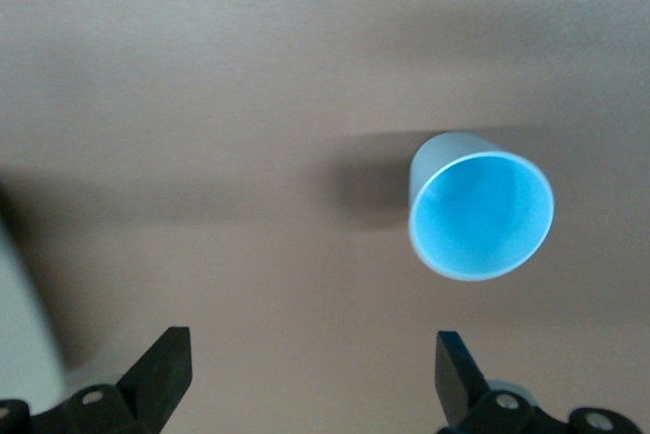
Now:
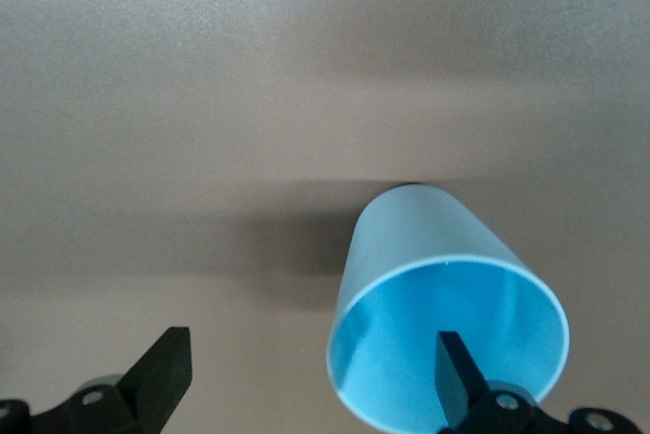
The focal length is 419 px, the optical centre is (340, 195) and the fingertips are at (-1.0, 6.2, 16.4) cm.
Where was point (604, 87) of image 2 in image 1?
[578, 60]
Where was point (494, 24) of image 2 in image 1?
[501, 22]
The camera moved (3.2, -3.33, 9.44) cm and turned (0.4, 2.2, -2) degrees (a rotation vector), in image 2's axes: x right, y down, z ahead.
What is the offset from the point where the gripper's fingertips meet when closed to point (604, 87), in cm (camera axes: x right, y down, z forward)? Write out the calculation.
In image 1: (578, 60)
Lens distortion: small
Without the rotation = (578, 60) rotated by (-0.4, -2.2, 2) degrees = (561, 74)
Disparity in x = 561 - 604 = -43 px
Pixels from centre = 561 - 340 = 221 px
Depth = (focal length * move right - pixels from centre * move ahead) / disparity = (419 * 3.2 - 221 * 9.44) / (-43) = (1340.8 - 2086.24) / (-43) = -745.44 / (-43) = 17.3 cm
Right of the camera = (x - centre x) * depth / focal length = (604 - 340) * 17.3 / 419 = 10.9 cm
Down from the camera = (y - centre y) * depth / focal length = (87 - 195) * 17.3 / 419 = -4.5 cm
From the fingertips = (right, down, depth) - fingertips = (10.9, -4.5, 17.3) - (-1.0, 6.2, 16.4) = (11.9, -10.7, 0.9) cm
Between the fingers? no
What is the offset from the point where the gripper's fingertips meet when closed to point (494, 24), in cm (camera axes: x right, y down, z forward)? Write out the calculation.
In image 1: (501, 22)
Lens distortion: small
Without the rotation = (501, 22) rotated by (-0.4, -2.2, 2) degrees = (488, 33)
Disparity in y = 33 - 24 = 9 px, too small to triangulate
Depth ~ 16.9 cm
Right of the camera = (x - centre x) * depth / focal length = (494 - 340) * 16.9 / 419 = 6.2 cm
Down from the camera = (y - centre y) * depth / focal length = (24 - 195) * 16.9 / 419 = -6.9 cm
From the fingertips = (right, down, depth) - fingertips = (6.2, -6.9, 16.9) - (-1.0, 6.2, 16.4) = (7.2, -13.1, 0.5) cm
Between the fingers? no
